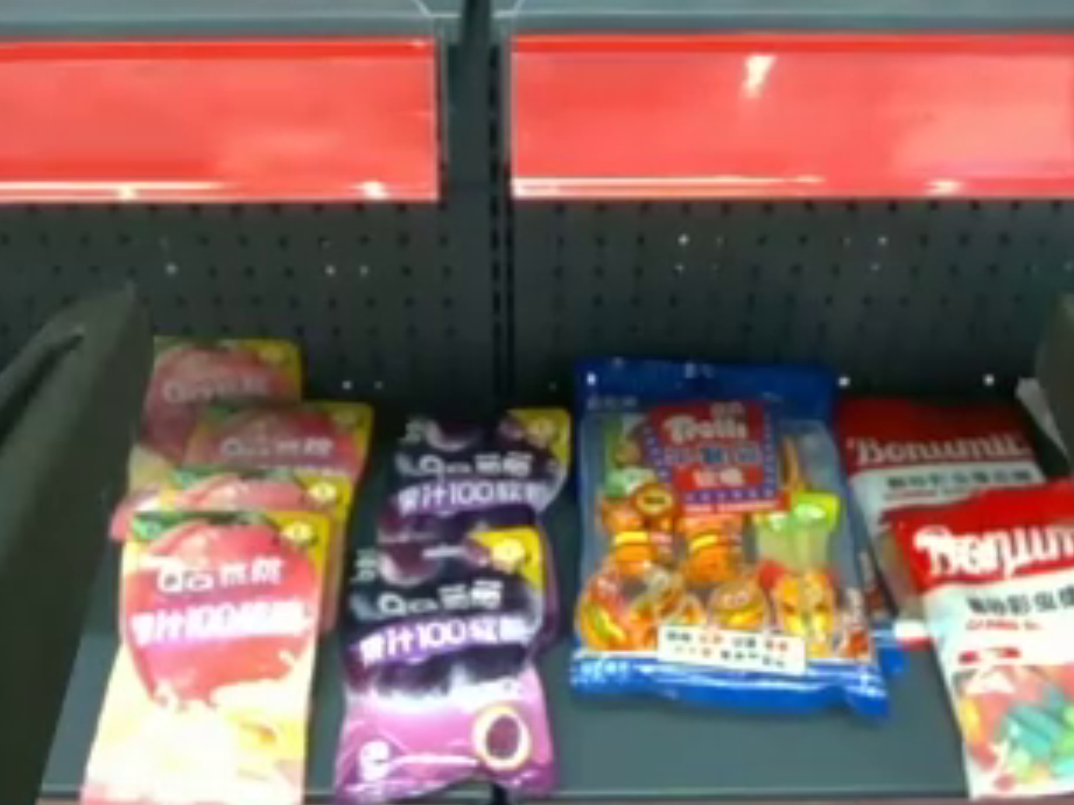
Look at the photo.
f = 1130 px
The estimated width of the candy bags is 15.4 cm.
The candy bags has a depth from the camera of 62.1 cm.
